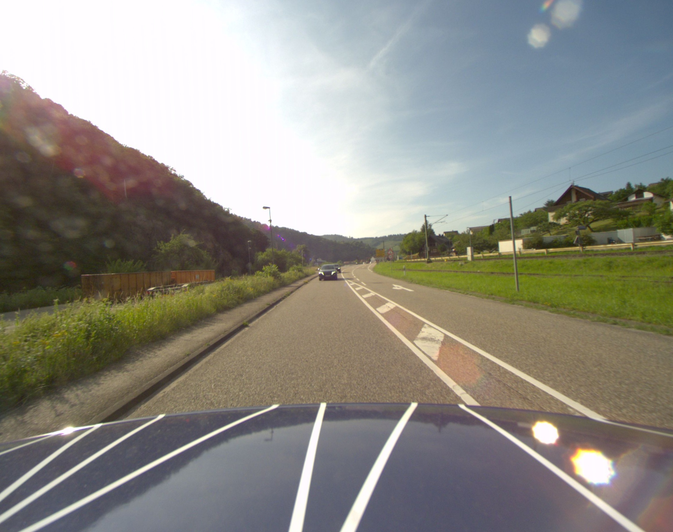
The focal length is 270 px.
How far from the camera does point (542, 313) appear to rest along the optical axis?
319 inches

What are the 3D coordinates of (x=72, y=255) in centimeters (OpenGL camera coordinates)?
(-7027, 284, -6810)

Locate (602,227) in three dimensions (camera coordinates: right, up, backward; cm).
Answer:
(5076, 735, -5424)

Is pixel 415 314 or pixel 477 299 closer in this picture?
pixel 415 314

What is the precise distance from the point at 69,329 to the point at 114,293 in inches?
761

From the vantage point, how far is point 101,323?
478cm

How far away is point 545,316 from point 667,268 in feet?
35.1

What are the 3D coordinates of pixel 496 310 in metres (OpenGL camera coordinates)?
(5.18, -1.46, -9.03)

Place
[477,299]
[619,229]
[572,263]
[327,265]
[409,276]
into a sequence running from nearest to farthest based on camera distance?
1. [477,299]
2. [572,263]
3. [409,276]
4. [327,265]
5. [619,229]

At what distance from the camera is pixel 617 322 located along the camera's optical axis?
6274mm

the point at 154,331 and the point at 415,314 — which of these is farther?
the point at 415,314

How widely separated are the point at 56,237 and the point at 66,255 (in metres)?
10.4

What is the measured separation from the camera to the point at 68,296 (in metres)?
21.2

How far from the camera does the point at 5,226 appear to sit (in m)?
57.7

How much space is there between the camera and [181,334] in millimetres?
6469

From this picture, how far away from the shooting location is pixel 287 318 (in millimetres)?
8681

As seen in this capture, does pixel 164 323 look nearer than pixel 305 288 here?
Yes

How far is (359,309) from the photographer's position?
10.3m

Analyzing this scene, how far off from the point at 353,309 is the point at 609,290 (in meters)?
8.47

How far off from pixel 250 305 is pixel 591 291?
12543 mm

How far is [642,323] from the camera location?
5974 mm

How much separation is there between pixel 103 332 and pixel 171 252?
3736 centimetres

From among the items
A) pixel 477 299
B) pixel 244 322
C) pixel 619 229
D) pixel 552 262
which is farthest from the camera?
pixel 619 229
